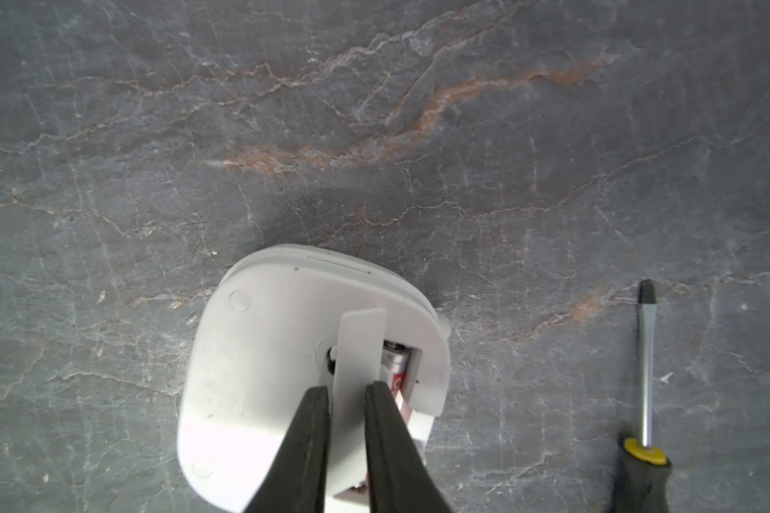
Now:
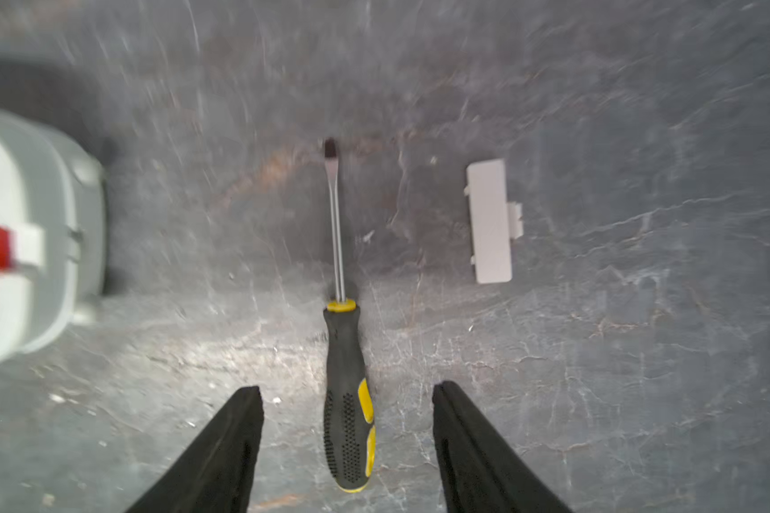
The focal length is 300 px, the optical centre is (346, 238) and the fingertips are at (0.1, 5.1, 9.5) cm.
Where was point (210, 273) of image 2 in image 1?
[505, 403]
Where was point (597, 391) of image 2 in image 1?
out of view
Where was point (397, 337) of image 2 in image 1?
[676, 478]
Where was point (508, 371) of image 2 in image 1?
out of view
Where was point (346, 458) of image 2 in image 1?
out of view
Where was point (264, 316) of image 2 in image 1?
[549, 448]
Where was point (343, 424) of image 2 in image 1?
out of view
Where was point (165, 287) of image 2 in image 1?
[460, 414]
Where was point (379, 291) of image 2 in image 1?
[666, 431]
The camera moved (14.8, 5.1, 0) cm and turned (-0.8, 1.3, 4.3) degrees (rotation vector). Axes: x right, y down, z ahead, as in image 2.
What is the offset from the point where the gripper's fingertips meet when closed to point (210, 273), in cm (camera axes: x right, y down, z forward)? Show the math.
Match in image 1: (505, 403)
Lens distortion: small
Without the rotation = (505, 403) rotated by (0.8, -1.3, -4.3) degrees = (507, 384)
Shift in x = 507 − 210 = 297 px
Pixels from centre = 507 − 346 = 161 px
Depth = (focal length × move right − pixels from centre × move ahead) / shift = (300 × 14.8 − 161 × 0) / 297 = (4440 − 0) / 297 = 4440 / 297 = 14.9 cm
Right of the camera = (x − centre x) × depth / focal length = (210 − 346) × 14.9 / 300 = -6.8 cm
Down from the camera = (y − centre y) × depth / focal length = (273 − 238) × 14.9 / 300 = 1.7 cm
From the fingertips = (right, down, depth) − fingertips = (-6.8, 1.7, 14.9) − (0.1, 5.1, 9.5) = (-6.9, -3.4, 5.4) cm
Would the fingertips close on that exact spot? no
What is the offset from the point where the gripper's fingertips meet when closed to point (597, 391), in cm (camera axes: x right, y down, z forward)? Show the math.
Match in image 1: out of view, so can't triangulate
Depth by eye ≈ 17.2 cm
Right of the camera ≈ 14.4 cm
Down from the camera ≈ 8.2 cm
From the fingertips = (right, down, depth) − fingertips = (14.4, 8.2, 17.2) − (0.1, 5.1, 9.5) = (14.3, 3.1, 7.7) cm
Would the fingertips close on that exact spot? no
